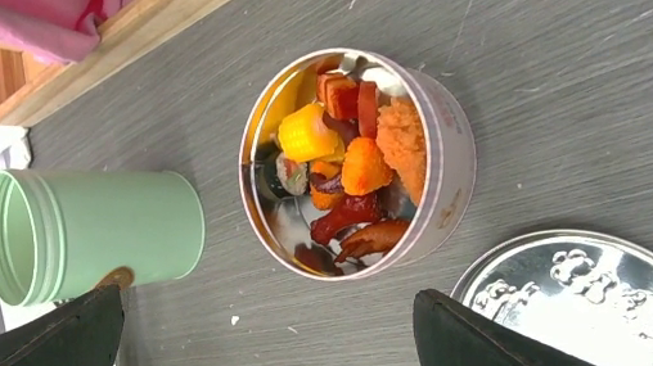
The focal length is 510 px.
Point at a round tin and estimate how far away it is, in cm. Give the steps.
Position in the image: (282, 221)
Opposite edges: (239, 165), (474, 165)
Apparent size = 474 - 239 = 235 px
Real size: about 14.8 cm
Depth = focal length * real size / apparent size = 510 * 14.8 / 235 = 32.1 cm
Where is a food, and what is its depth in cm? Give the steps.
Position in the image: (366, 172)
Opposite edges: (350, 144), (373, 190)
Apparent size = sqrt((373 - 350)^2 + (190 - 144)^2) = 51 px
Real size: about 3.1 cm
Depth = focal length * real size / apparent size = 510 * 3.1 / 51 = 31.0 cm
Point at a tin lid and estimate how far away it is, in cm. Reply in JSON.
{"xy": [598, 298], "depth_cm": 26.5}
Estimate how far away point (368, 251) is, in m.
0.33
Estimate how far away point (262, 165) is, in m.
0.35
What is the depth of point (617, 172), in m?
0.26
